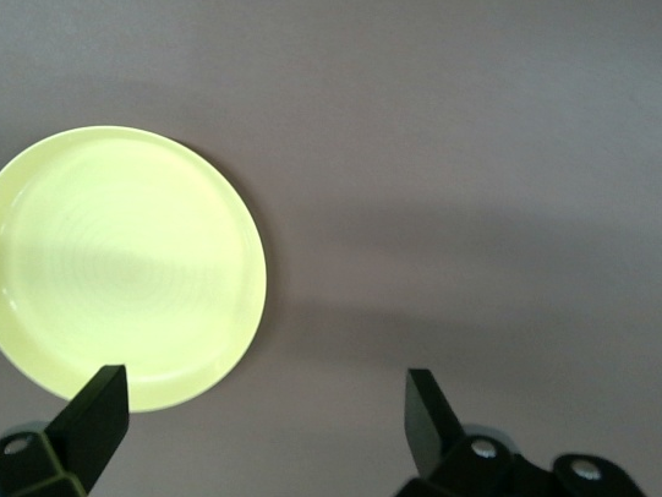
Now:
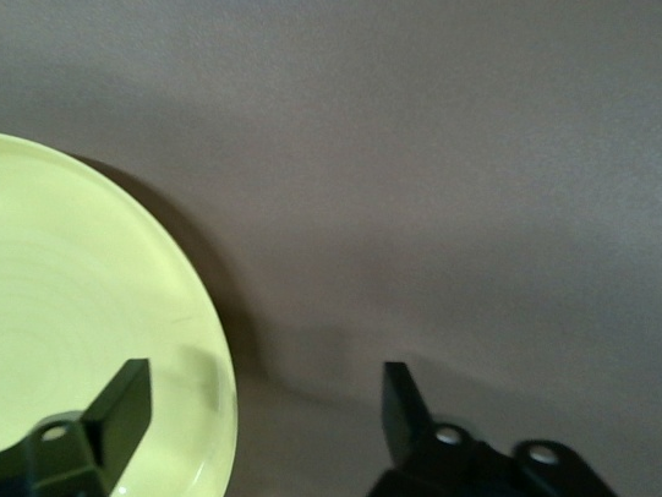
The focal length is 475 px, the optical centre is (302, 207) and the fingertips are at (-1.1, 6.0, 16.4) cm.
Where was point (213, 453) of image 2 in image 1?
[244, 318]
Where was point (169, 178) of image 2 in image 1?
[203, 138]
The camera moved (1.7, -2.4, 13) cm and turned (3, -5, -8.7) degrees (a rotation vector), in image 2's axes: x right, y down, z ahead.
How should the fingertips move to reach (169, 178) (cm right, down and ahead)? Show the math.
Match in image 1: (203, 138)
Lens distortion: small
With the camera's turn undone = (203, 138) rotated by (-3, 5, 8.7) degrees = (255, 153)
Disparity in x = 255 − 169 = 86 px
Pixels from centre = 255 − 302 = -47 px
Depth = (focal length × move right − pixels from centre × move ahead) / disparity = (475 × 1.7 − (-47) × 13) / 86 = (807.5 − (-611)) / 86 = 1418.5 / 86 = 16.5 cm
Right of the camera = (x − centre x) × depth / focal length = (169 − 302) × 16.5 / 475 = -4.6 cm
Down from the camera = (y − centre y) × depth / focal length = (178 − 207) × 16.5 / 475 = -1.0 cm
Offset = (right, down, depth) − fingertips = (-4.6, -1.0, 16.5) − (-1.1, 6.0, 16.4) = (-3.5, -7.0, 0.1) cm
Between the fingers? no
